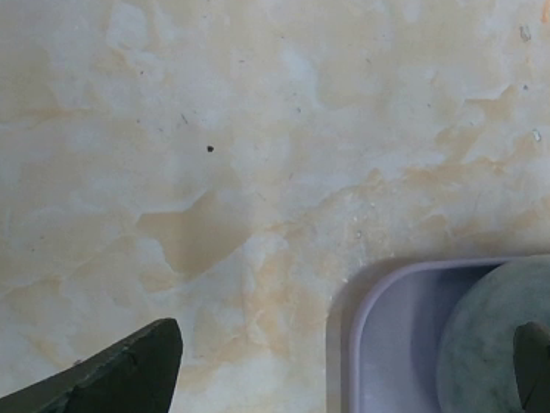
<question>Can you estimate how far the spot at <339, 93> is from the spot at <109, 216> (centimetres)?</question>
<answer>About 10.3 centimetres</answer>
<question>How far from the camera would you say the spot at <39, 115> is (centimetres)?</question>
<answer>About 21.5 centimetres</answer>
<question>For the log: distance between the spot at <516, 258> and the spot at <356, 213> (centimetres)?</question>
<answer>About 7.2 centimetres</answer>
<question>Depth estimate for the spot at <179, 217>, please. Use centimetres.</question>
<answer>About 22.7 centimetres</answer>
